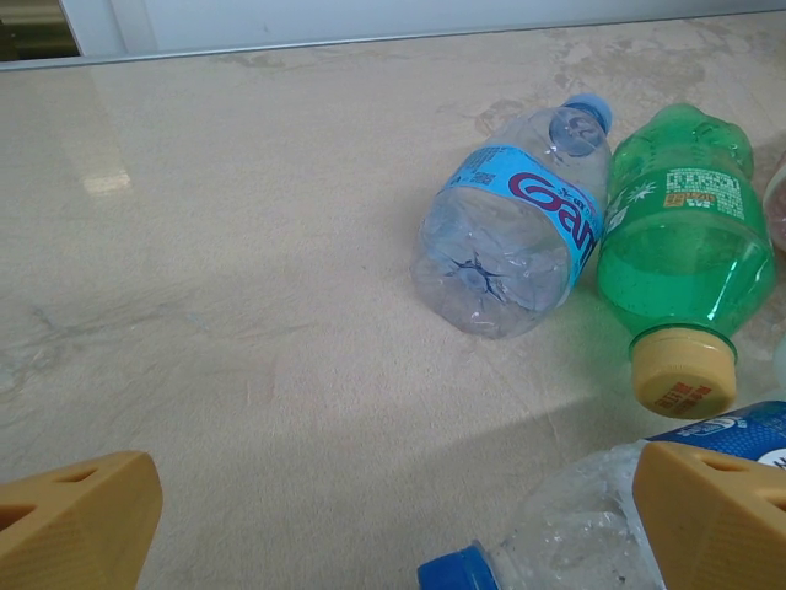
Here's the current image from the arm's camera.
Prompt: Gust hitting the green bottle near (685, 267) on its centre-facing side: would it move left or right in the photo?
Response: Right.

Prompt: Does the left half of the photo contain less or more of the green bottle near (685, 267) than the right half?
Response: Less.

